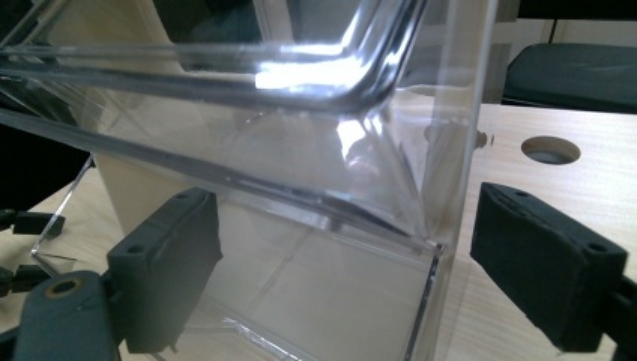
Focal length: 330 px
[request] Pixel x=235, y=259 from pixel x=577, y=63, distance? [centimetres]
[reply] 117.7 centimeters.
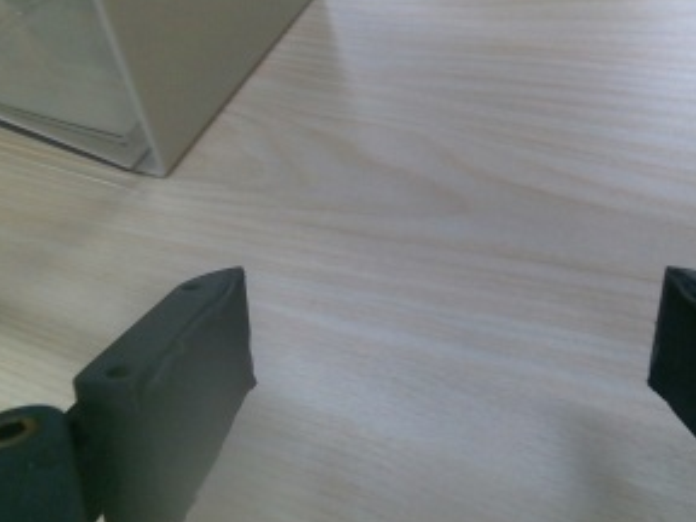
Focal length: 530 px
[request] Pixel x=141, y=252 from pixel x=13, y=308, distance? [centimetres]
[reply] 4.1 centimeters.
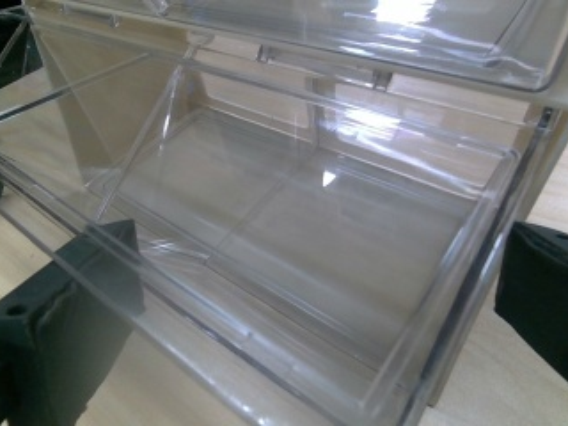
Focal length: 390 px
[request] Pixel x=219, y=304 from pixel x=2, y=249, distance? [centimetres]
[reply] 16.8 centimeters.
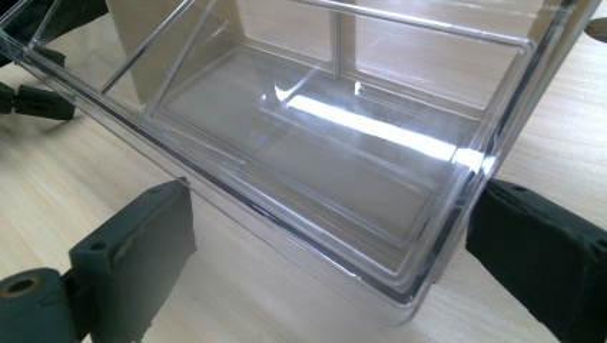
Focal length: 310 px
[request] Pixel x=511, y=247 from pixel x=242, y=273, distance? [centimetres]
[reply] 13.4 centimeters.
